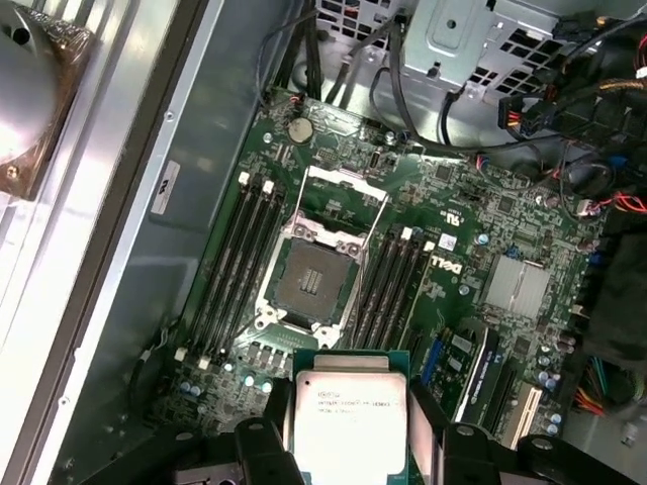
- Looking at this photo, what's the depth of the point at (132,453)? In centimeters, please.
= 9.4
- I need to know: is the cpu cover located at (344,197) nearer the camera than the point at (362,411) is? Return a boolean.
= False
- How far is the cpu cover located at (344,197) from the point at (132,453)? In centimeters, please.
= 26.1
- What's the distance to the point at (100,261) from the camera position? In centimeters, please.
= 17.8
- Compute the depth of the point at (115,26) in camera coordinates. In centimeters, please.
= 35.4
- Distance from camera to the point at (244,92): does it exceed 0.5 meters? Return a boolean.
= False
